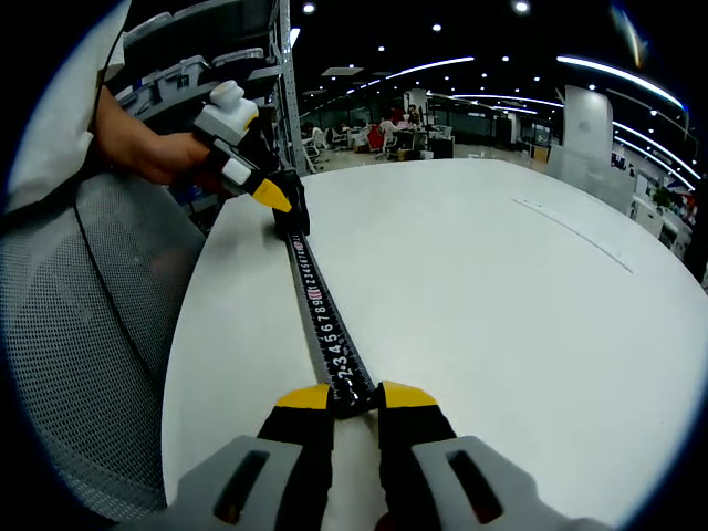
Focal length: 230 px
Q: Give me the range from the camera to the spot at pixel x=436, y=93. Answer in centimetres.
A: Approximately 476.6 cm
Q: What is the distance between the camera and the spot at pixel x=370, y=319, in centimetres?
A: Approximately 18.0 cm
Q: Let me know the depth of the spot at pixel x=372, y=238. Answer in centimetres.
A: Approximately 28.6 cm
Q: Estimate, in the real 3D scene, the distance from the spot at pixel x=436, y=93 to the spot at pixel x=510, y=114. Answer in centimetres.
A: Approximately 221.5 cm
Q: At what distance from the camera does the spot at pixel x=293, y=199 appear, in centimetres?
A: Approximately 28.5 cm
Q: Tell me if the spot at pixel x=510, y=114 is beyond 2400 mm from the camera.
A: Yep
